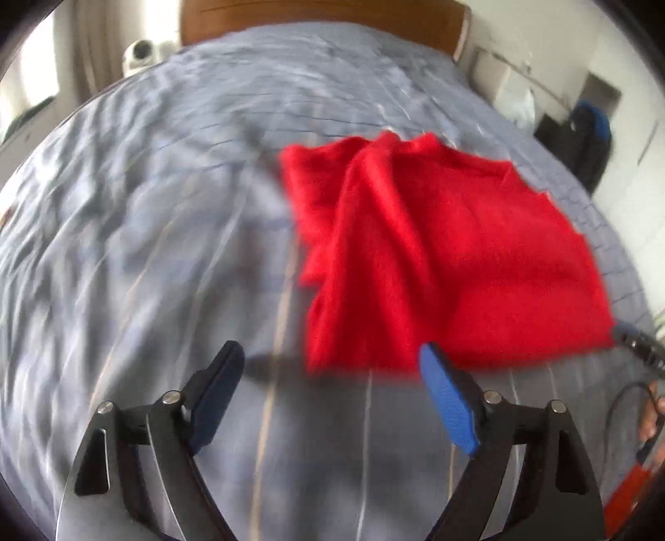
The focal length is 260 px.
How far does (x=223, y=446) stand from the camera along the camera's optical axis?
9.4cm

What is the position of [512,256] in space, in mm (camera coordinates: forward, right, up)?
(159, 139, 15)

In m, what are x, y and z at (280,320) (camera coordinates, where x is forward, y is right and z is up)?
(0.136, -0.027, -0.023)

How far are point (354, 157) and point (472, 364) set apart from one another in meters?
0.174

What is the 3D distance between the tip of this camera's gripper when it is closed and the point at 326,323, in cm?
1.8

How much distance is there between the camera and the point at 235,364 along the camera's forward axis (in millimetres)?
99

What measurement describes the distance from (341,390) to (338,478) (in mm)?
46

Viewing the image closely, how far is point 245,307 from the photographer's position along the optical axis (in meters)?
0.137

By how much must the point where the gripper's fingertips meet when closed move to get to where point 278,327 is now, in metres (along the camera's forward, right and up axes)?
(0.002, -0.027, 0.008)

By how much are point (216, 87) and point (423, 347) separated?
55.4cm

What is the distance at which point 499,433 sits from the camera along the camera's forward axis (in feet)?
0.168

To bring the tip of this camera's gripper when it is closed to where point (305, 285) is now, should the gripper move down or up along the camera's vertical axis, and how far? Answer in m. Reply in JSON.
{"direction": "up", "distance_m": 0.030}

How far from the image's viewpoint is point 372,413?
0.380ft

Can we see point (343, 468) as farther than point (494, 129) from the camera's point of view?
No

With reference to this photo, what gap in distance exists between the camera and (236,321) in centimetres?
13.1

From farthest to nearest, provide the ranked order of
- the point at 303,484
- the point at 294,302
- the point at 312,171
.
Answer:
the point at 312,171, the point at 294,302, the point at 303,484

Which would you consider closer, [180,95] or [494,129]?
[180,95]

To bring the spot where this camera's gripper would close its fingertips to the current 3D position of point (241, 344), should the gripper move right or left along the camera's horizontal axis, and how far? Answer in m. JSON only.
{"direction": "left", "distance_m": 0.045}

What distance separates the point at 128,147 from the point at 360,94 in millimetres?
392

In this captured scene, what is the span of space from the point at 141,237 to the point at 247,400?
0.141 metres

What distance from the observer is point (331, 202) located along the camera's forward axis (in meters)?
0.161

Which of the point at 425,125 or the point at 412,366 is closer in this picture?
the point at 412,366

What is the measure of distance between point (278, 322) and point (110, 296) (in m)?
0.117

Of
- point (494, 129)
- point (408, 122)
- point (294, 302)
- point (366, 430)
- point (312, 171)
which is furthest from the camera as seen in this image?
point (494, 129)

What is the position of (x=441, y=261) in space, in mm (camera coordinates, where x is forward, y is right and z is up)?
(147, 68, 9)

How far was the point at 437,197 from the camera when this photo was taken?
18.6 cm

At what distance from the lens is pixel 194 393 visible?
0.230 ft
